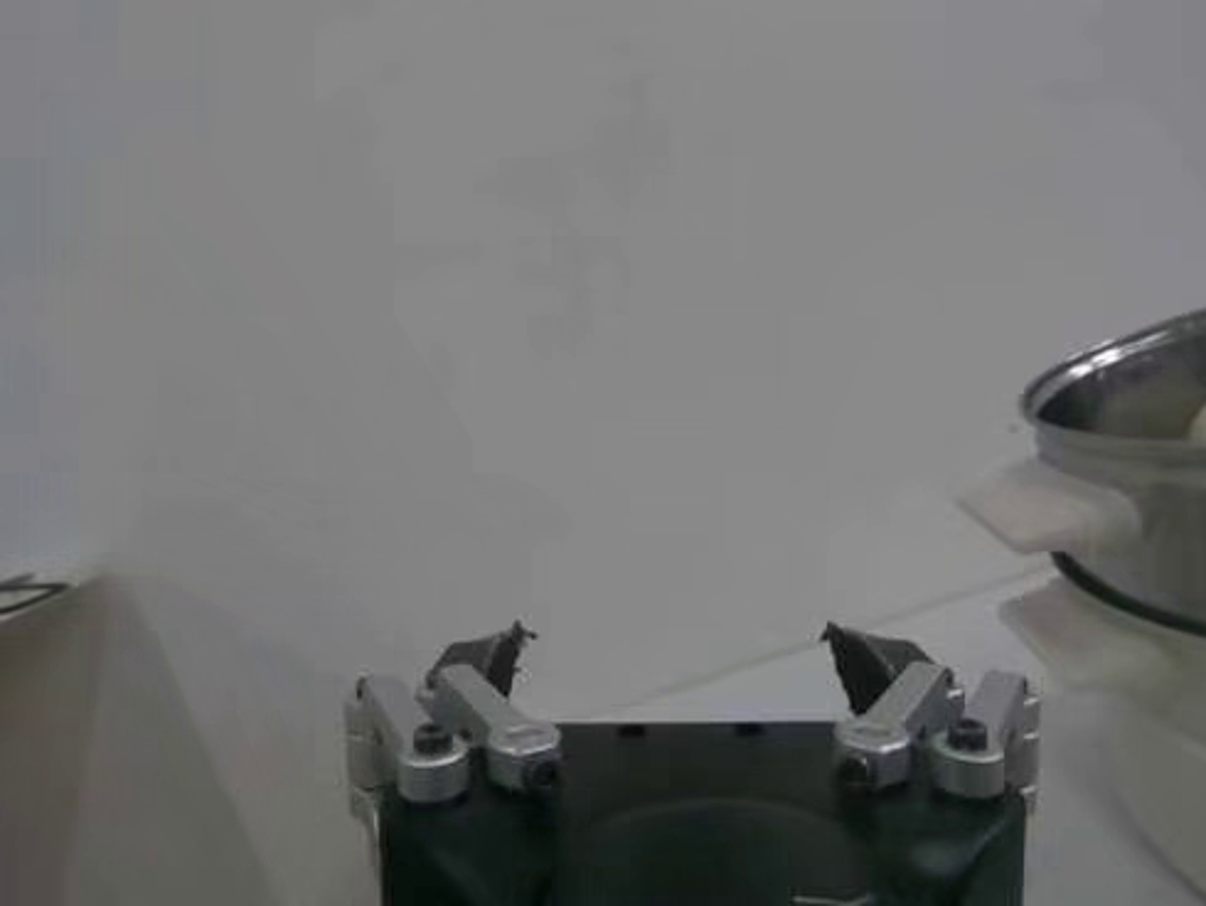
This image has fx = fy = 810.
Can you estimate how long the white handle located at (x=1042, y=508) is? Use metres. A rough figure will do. 0.07
